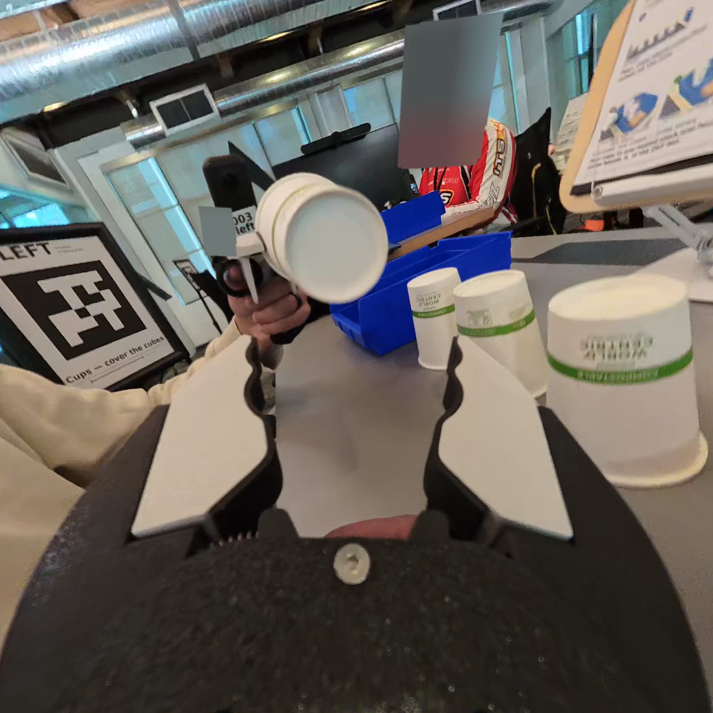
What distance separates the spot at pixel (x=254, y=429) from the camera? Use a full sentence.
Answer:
From where the picture was taken, the spot at pixel (x=254, y=429) is about 7.8 cm away.
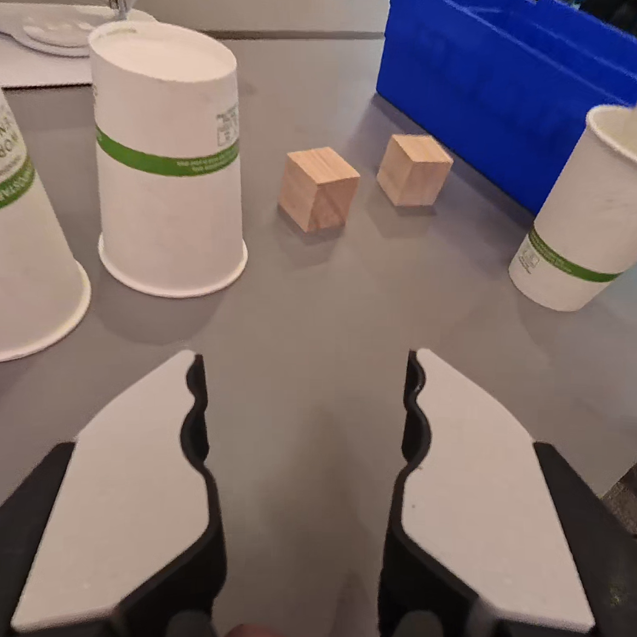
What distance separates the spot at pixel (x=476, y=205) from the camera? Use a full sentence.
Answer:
From where the picture was taken, the spot at pixel (x=476, y=205) is about 41.7 cm away.
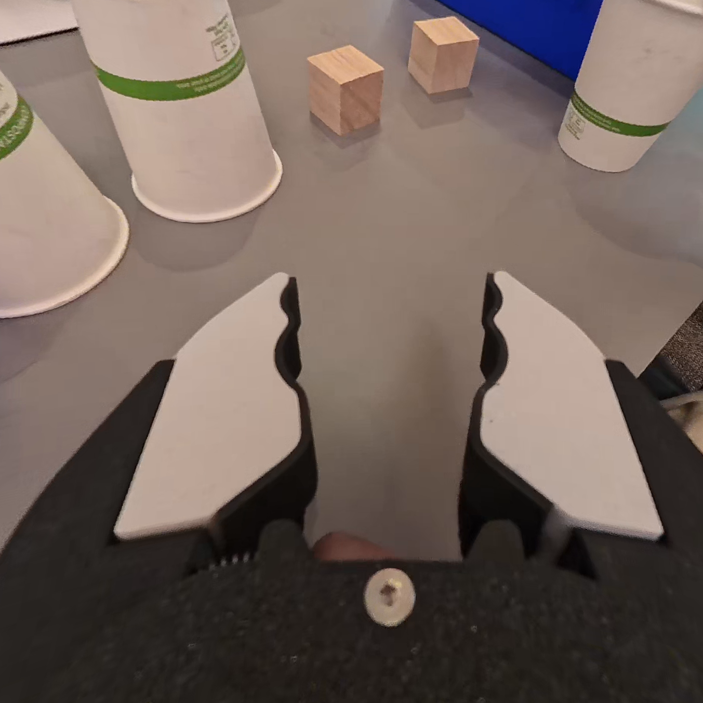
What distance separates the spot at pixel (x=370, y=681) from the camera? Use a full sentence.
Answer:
From where the picture was taken, the spot at pixel (x=370, y=681) is about 4.7 cm away.
